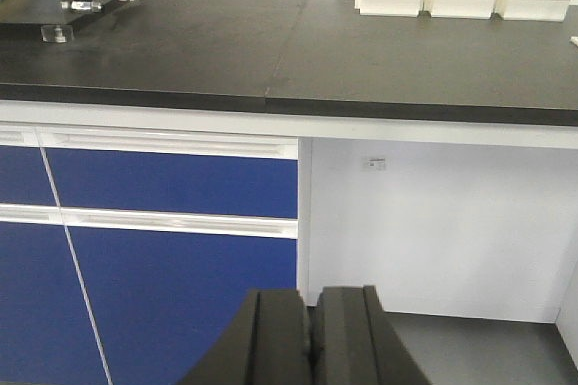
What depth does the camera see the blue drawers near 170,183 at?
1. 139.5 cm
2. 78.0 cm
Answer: 2.
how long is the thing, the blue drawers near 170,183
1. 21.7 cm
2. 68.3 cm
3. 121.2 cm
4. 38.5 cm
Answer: 4.
